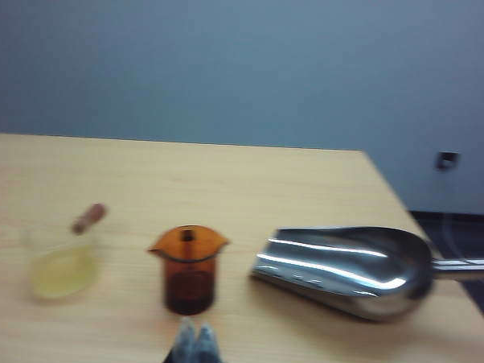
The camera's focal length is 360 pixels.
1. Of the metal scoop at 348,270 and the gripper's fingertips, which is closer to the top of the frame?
the metal scoop at 348,270
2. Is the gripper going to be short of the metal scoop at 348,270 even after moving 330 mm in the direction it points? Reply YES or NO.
NO
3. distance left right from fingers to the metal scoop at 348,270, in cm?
right 12.0 cm
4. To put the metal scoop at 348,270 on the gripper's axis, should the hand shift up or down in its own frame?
down
